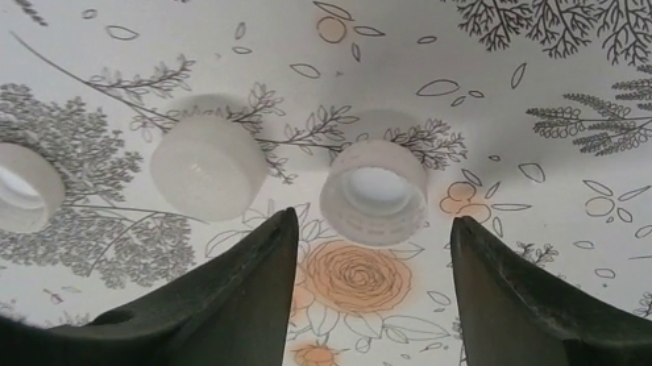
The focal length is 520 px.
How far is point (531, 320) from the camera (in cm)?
7.3
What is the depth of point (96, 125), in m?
0.161
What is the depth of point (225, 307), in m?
0.081
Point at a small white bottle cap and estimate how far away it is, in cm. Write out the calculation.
Position in the image: (374, 186)
Opposite edges: (320, 193), (426, 193)
Size in pixels = 426 − 320 = 106 px
Real size ≈ 3.2 cm
Distance = focal length × real size / size in pixels = 520 × 3.2 / 106 = 15.7 cm
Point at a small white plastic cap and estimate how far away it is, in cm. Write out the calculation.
Position in the image: (208, 162)
Opposite edges: (171, 130), (248, 207)
Size in pixels = √((248 − 171)² + (207 − 130)²) = 109 px
Real size ≈ 3.2 cm
Distance = focal length × real size / size in pixels = 520 × 3.2 / 109 = 15.3 cm
